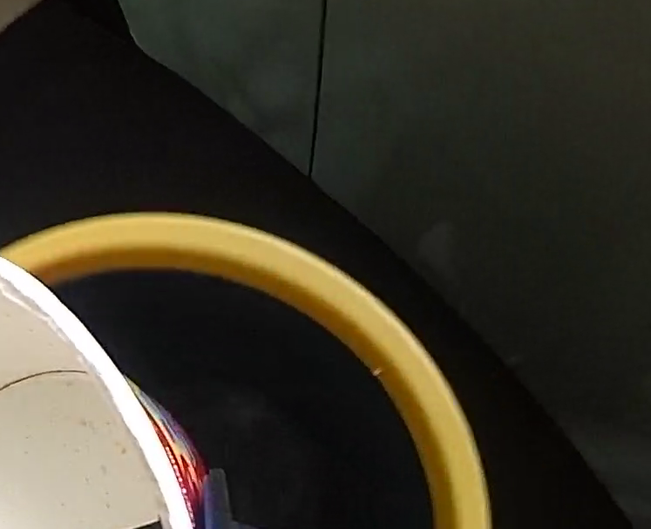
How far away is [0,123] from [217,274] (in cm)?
96.1

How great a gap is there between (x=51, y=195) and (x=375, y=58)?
0.636 metres

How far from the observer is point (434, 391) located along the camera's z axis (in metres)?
0.170

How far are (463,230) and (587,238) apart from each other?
184 millimetres

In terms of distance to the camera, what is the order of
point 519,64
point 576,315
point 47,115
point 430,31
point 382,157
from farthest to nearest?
point 47,115, point 382,157, point 576,315, point 430,31, point 519,64

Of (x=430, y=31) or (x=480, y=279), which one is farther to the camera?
(x=480, y=279)

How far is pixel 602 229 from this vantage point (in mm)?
416

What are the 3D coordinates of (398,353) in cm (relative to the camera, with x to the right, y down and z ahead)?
(2.4, 2.8, 17.2)

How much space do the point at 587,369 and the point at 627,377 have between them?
66 mm

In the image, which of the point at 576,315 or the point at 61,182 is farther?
the point at 61,182

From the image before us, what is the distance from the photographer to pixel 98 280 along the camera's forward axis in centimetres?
17.8

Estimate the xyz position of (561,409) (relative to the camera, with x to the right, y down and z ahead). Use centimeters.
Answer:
(35.3, 18.9, 70.8)

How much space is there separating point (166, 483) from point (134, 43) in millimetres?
961

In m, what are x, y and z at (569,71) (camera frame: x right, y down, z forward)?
(0.175, -0.137, 0.329)

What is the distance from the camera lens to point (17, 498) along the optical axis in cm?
13.8

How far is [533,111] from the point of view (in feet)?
1.268

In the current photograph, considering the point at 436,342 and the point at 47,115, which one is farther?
the point at 47,115

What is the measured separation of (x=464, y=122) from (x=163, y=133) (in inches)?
23.11

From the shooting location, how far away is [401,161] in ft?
1.953

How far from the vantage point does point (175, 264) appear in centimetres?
17.8

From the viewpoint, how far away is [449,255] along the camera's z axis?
2.224ft

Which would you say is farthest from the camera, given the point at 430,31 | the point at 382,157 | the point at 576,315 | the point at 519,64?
the point at 382,157

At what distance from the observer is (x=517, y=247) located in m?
0.542
